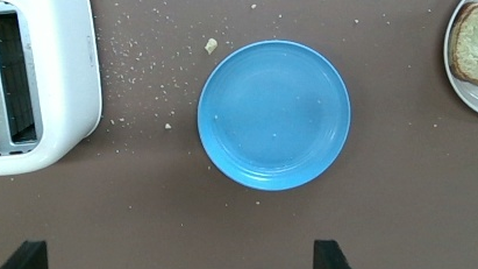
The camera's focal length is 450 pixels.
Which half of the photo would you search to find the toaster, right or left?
left
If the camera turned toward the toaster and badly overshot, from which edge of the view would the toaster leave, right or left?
right
